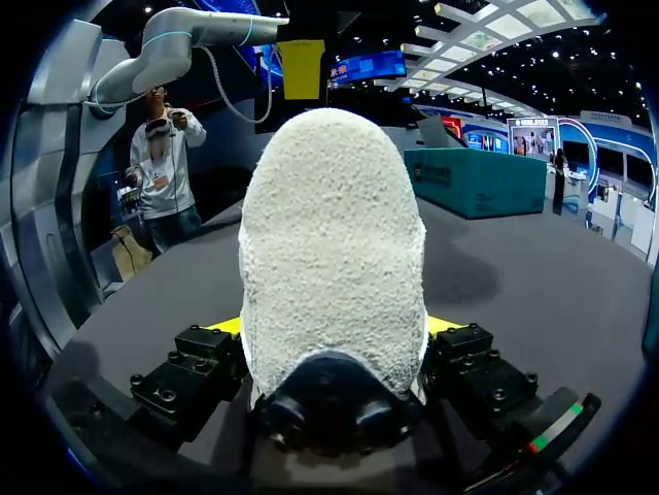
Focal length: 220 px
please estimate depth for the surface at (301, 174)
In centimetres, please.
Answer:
7.0 cm, roughly.
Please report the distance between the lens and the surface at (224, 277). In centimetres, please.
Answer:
Somewhere near 24.2 cm.
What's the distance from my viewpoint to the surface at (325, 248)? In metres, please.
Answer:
Looks like 0.067 m.
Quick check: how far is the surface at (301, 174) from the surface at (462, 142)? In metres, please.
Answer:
~3.394 m
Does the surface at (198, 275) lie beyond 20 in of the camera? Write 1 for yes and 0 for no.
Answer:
0
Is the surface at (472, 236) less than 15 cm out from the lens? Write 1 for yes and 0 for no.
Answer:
0
